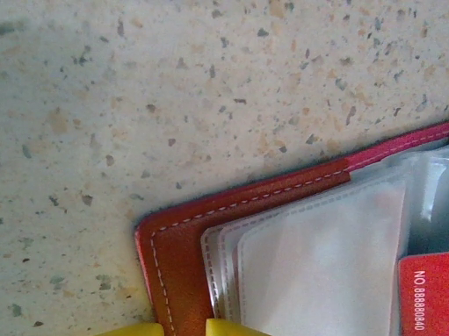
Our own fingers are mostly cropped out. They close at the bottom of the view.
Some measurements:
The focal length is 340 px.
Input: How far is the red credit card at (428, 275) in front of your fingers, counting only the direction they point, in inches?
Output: 0.6
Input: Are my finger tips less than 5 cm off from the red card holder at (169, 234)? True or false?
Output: True.
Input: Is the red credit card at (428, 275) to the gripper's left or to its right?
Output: right
